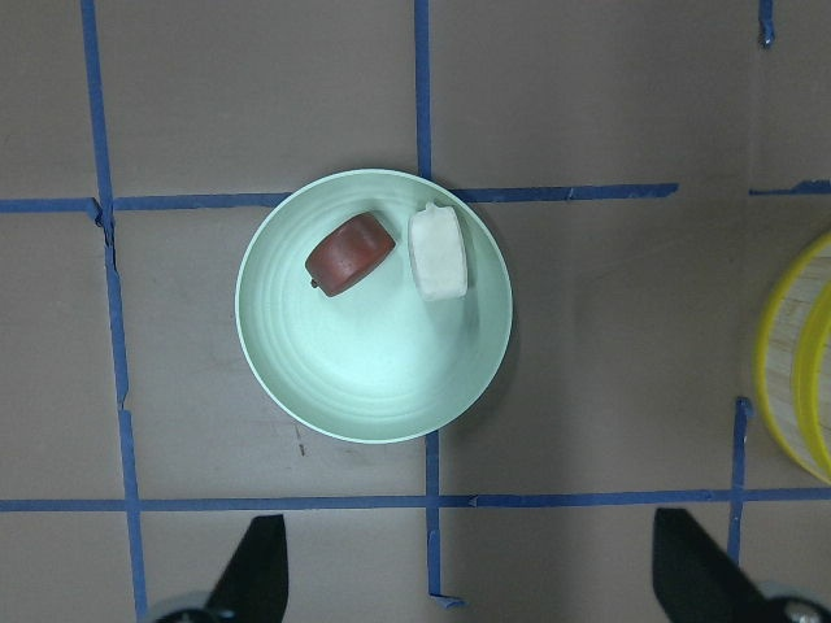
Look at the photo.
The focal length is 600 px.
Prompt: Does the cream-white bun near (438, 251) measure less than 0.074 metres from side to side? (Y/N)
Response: Y.

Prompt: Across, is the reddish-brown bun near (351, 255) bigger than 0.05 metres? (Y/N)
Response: N.

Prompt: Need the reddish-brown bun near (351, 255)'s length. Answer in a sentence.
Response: It's about 0.064 metres long.

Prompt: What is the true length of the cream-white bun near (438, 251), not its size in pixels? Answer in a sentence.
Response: It comes to about 0.067 metres.

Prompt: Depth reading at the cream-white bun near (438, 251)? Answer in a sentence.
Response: It's about 0.406 metres away.

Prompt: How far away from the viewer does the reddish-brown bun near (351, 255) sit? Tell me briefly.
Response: About 0.410 metres.

